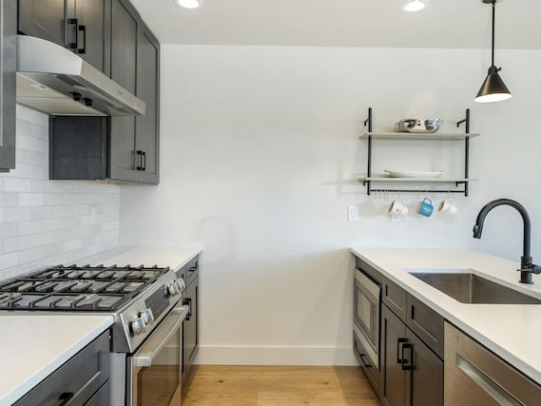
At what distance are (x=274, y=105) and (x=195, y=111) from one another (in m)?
0.61

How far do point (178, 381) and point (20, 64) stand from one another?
1.53 metres

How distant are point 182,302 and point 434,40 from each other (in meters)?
2.52

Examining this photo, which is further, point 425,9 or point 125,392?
point 425,9

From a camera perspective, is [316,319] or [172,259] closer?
[172,259]

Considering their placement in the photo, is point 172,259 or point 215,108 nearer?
point 172,259

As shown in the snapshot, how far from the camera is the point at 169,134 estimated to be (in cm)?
274

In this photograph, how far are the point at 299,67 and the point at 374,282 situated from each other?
1.68 m

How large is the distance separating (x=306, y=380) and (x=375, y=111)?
6.70 ft

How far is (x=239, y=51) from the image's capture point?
2.74 meters

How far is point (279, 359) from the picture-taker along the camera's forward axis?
2.72m

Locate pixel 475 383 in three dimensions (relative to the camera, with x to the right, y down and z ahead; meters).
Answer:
(0.62, 0.54, 1.06)

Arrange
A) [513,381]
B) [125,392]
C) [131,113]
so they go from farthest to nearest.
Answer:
[131,113] → [125,392] → [513,381]

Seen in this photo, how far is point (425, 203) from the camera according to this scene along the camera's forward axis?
2658 mm

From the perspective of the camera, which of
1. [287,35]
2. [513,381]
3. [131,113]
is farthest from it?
[287,35]

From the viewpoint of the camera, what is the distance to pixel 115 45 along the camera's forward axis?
1946 millimetres

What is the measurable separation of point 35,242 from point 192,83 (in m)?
1.56

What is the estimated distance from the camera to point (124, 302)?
127 cm

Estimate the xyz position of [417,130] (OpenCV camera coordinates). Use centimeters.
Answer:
(105, -52, 252)

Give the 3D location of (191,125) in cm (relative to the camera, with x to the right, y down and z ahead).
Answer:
(-61, -60, 274)

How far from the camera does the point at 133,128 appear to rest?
7.35 feet

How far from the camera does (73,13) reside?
5.07 feet

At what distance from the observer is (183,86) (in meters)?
2.74
